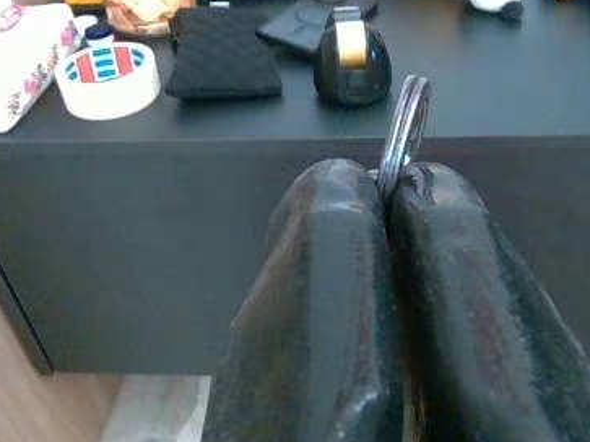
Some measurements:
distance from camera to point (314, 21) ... 68.1 centimetres
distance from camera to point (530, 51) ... 63.4 centimetres
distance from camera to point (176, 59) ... 62.5 centimetres
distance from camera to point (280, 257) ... 7.0 centimetres
